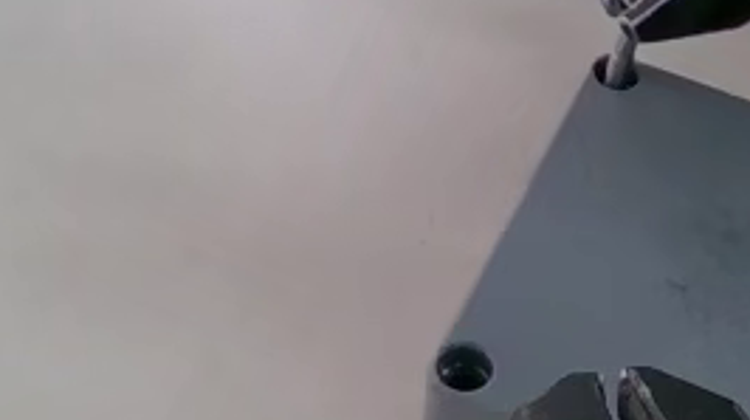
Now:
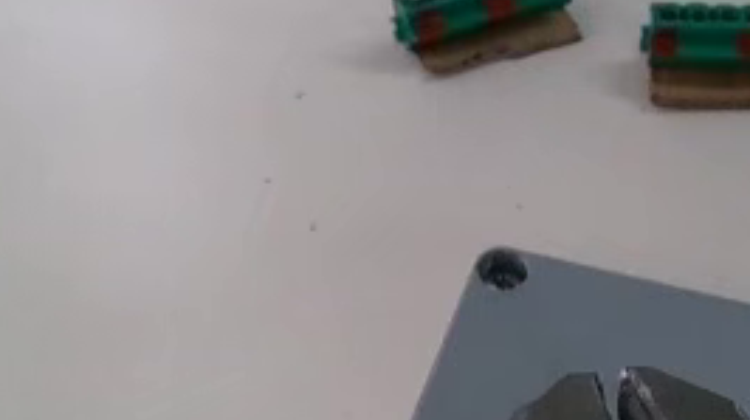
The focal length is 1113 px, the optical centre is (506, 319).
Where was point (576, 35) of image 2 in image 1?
out of view
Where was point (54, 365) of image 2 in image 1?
[164, 143]
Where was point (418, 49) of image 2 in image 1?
out of view
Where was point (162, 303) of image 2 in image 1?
[269, 103]
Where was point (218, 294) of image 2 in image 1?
[323, 102]
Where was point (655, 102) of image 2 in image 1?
out of view
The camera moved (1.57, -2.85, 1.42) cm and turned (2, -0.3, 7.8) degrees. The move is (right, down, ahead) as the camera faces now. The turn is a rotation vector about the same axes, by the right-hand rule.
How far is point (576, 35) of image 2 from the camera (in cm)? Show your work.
Same point in image 1: out of view, so can't triangulate
Depth by eye ≈ 27.8 cm
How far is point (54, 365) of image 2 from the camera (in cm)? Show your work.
Same point in image 1: (164, 143)
Lens distortion: small
Corrected for the turn = (164, 143) rotated by (-2, 0.3, -7.8) degrees = (154, 230)
Parallax in y = 230 − 365 = -135 px
Pixels from centre = 230 − 319 = -89 px
Depth = (focal length × move down − pixels from centre × move ahead) ÷ parallax = (1113 × (-2.85) − (-89) × 1.42) ÷ (-135) = (-3172.05 − (-126.38)) ÷ (-135) = -3045.67 ÷ (-135) = 22.6 cm
